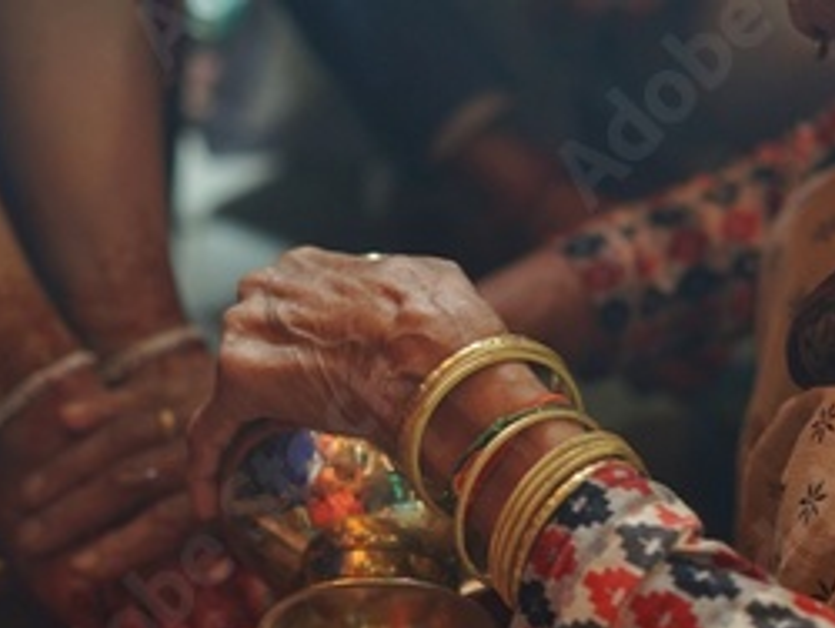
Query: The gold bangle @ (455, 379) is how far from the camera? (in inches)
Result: I'd estimate 37.1 in.
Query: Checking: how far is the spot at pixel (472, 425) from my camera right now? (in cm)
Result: It's about 94.6 cm away.
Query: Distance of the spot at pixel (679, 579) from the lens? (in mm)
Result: I'd say 890 mm.
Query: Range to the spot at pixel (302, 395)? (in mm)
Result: It's roughly 1002 mm from the lens.
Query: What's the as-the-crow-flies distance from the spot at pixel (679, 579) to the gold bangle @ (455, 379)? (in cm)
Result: Somewhere around 10.4 cm.
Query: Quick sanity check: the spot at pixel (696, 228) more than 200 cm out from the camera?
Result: Nope.
